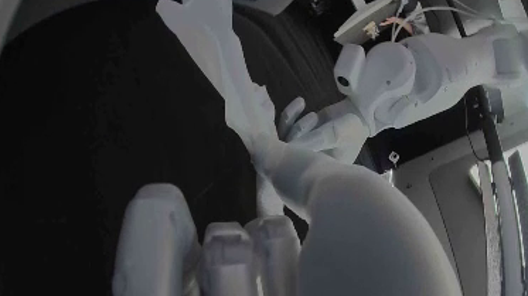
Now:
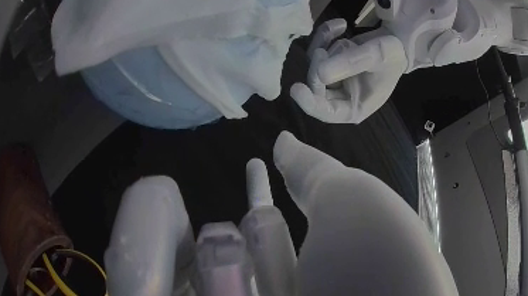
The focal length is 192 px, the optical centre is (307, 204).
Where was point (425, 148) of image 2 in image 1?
[388, 177]
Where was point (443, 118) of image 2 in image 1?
[408, 152]
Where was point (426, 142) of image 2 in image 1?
[390, 172]
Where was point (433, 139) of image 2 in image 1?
[397, 170]
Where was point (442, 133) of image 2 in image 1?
[405, 166]
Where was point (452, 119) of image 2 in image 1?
[416, 153]
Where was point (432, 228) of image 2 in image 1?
hidden
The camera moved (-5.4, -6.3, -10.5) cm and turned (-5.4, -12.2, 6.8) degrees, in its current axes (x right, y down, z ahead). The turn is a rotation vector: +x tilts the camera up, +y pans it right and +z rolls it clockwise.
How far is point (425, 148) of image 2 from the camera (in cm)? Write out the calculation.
Same point in image 1: (388, 177)
Lens distortion: too large to triangulate
Estimated depth: about 242.8 cm
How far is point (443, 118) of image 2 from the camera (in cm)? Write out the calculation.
Same point in image 1: (408, 152)
Lens distortion: too large to triangulate
Estimated depth: about 221.3 cm
